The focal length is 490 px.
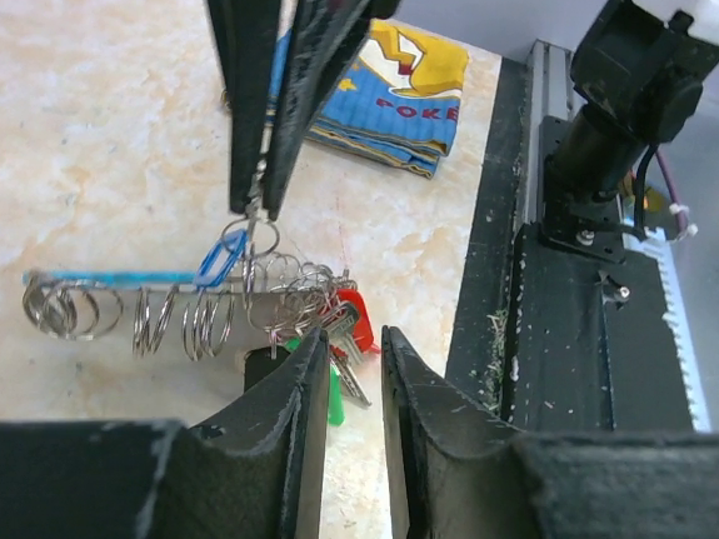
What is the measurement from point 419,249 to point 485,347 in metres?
0.08

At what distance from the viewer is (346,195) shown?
378 millimetres

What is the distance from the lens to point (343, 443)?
0.25m

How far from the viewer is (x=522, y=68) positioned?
0.64 meters

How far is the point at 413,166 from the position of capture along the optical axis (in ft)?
1.35

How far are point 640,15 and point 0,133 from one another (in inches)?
17.89

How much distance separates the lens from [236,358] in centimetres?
26.6

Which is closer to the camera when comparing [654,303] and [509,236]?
[654,303]

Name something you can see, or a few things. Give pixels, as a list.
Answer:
- keyring (190, 312)
- keys (350, 317)

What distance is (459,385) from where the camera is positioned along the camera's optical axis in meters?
0.30

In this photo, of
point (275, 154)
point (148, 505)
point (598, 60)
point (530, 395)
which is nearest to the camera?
point (148, 505)

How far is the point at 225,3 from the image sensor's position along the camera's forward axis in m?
0.11

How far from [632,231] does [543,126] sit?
0.17 metres

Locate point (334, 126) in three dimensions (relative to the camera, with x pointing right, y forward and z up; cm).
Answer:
(-2.1, 40.2, 11.7)

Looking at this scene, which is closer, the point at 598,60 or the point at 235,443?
the point at 235,443

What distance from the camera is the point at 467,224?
0.39m

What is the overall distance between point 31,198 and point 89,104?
0.11 meters

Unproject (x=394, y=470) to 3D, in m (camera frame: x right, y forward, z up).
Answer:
(0.007, 0.096, -0.040)
